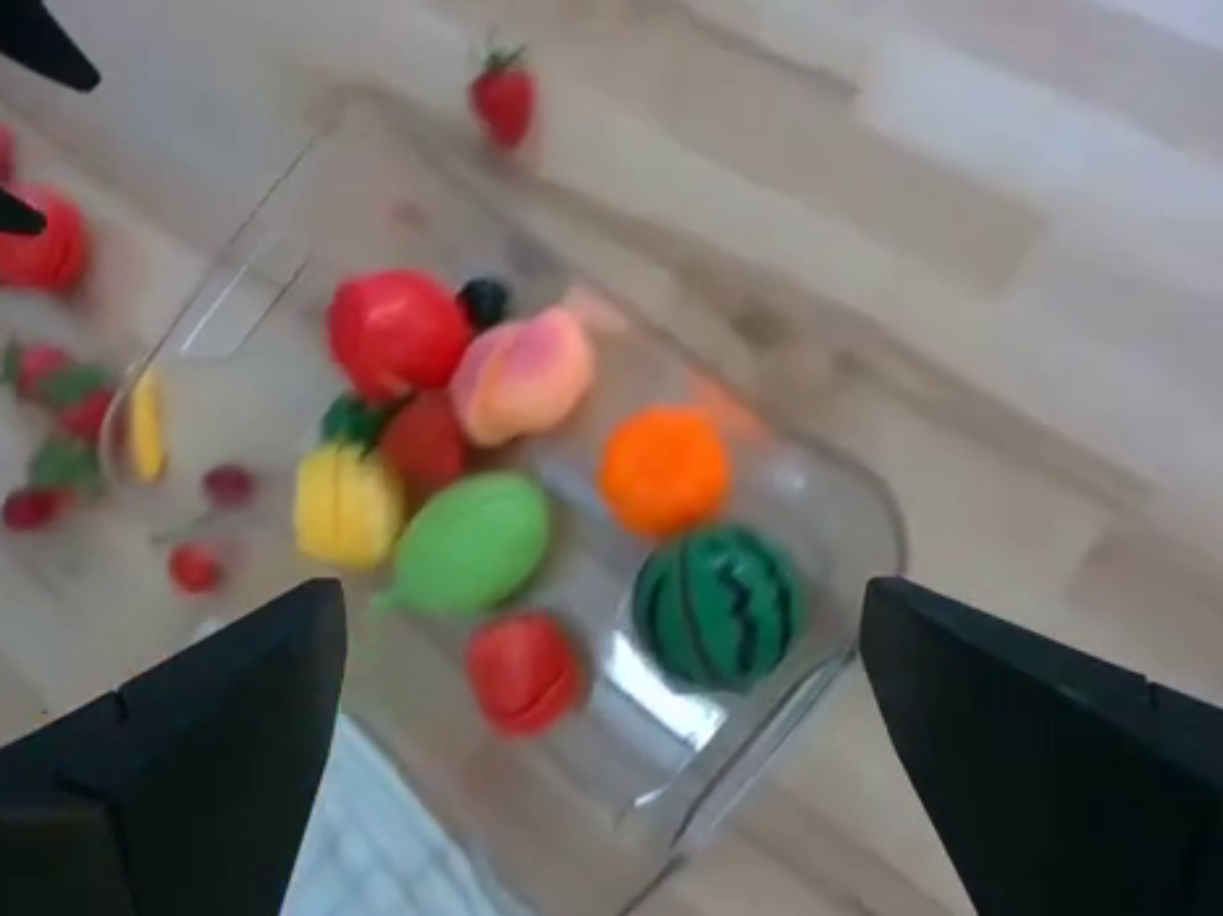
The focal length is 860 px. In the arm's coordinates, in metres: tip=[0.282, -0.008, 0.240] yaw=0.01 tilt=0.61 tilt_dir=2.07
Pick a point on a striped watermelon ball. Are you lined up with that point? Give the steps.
Striped watermelon ball: at (723, 604)
Spot straight below the gripper: (753, 618)
Error right in the picture ~ -0.010 m
Error up in the picture ~ 0.004 m
Picture right, in the arm's axes = (cos(yaw), sin(yaw)) = (cos(0.01), sin(0.01)) = (1.000, 0.010)
Picture up, in the arm's axes = (-sin(yaw), cos(yaw)) = (-0.010, 1.000)
Move = error right * picture right + error up * picture up = -0.010 * (1.000, 0.010) + 0.004 * (-0.010, 1.000) = (-0.010, 0.004) m
New position = tip + move = (0.282, -0.008) + (-0.010, 0.004) = (0.272, -0.004) m
Distance to move = sqrt((-0.010)**2 + 0.004**2) = 0.011 m
Lined up (within 0.02 m)? 0.011 < 0.02, so yes
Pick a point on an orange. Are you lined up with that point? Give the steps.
Orange: at (662, 468)
Spot straight below the gripper: (753, 618)
Error right in the picture ~ -0.033 m
Error up in the picture ~ 0.055 m
Picture right, in the arm's axes = (cos(yaw), sin(yaw)) = (cos(0.01), sin(0.01)) = (1.000, 0.010)
Picture up, in the arm's axes = (-sin(yaw), cos(yaw)) = (-0.010, 1.000)
Move = error right * picture right + error up * picture up = -0.033 * (1.000, 0.010) + 0.055 * (-0.010, 1.000) = (-0.034, 0.055) m
New position = tip + move = (0.282, -0.008) + (-0.034, 0.055) = (0.248, 0.047) m
Distance to move = sqrt((-0.034)**2 + 0.055**2) = 0.065 m
Lined up (within 0.02 m)? 0.065 >= 0.02, so no
